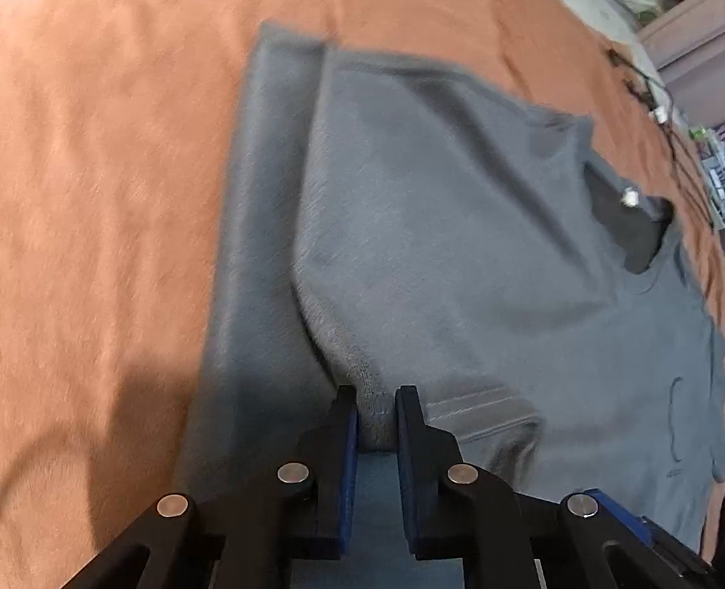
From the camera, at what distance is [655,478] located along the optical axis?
24.1cm

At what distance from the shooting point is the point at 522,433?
0.154 m

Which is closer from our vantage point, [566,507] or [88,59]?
[566,507]

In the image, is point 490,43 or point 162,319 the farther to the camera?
point 490,43

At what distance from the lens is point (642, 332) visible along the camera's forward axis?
0.264 m

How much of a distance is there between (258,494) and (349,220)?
10.1cm

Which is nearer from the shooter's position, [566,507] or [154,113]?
[566,507]

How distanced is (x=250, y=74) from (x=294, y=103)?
23mm

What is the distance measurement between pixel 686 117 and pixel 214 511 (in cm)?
180.0

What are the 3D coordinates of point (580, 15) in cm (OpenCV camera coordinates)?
(37.1, -48.1, 46.9)

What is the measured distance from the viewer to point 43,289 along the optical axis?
9.4 centimetres

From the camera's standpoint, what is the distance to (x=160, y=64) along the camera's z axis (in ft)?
0.409

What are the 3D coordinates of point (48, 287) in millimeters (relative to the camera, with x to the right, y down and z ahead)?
(-99, -2, 95)

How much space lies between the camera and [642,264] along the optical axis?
0.278 meters

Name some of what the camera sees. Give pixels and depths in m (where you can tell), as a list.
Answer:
- orange bed cover (52, 173): 0.100 m
- dark cable (647, 99)
- grey T-shirt (467, 247): 0.171 m

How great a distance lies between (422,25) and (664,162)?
0.426m

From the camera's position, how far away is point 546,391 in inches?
7.23

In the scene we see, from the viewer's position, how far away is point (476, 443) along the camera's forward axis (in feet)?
0.478
